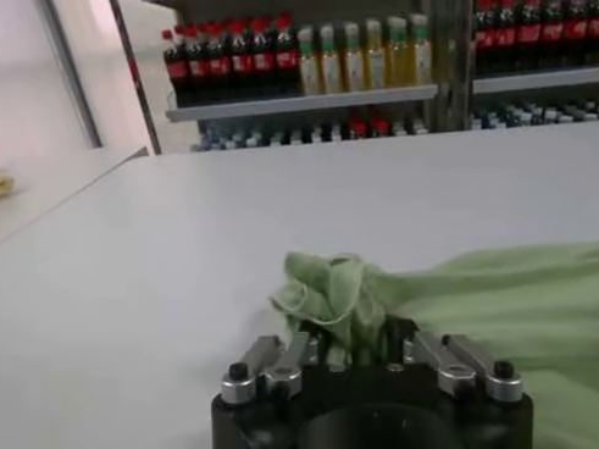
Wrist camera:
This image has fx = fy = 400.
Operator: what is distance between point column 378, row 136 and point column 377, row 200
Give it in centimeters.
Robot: 103.9cm
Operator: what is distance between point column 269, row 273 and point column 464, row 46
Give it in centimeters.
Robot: 109.7cm
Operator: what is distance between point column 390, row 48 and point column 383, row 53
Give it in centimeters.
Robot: 2.9cm
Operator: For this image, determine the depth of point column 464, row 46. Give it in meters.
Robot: 1.111m
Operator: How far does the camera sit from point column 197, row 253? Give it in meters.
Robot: 0.332m
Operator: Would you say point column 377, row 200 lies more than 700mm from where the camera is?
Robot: no
